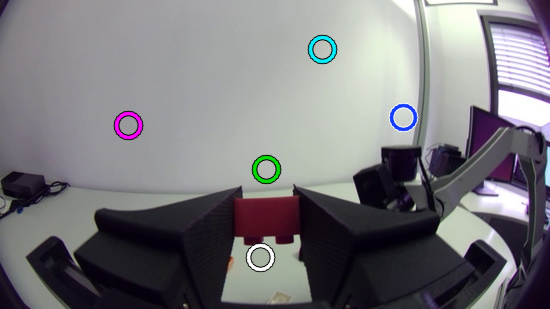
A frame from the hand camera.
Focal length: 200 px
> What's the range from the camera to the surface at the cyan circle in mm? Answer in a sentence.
From where the picture was taken, the surface at the cyan circle is about 733 mm away.
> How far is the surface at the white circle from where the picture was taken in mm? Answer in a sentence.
From the viewpoint of this photo, the surface at the white circle is 373 mm away.
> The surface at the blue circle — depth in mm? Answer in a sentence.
The surface at the blue circle is at a depth of 1034 mm.
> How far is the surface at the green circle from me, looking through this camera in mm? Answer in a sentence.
Relative to the camera, the surface at the green circle sits at a depth of 737 mm.
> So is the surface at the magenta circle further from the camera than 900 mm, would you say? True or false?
false
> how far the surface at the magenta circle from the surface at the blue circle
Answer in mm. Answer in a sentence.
From the surface at the magenta circle to the surface at the blue circle it is 1433 mm.
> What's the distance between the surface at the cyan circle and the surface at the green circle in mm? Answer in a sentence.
The 3D distance between the surface at the cyan circle and the surface at the green circle comes to 547 mm.
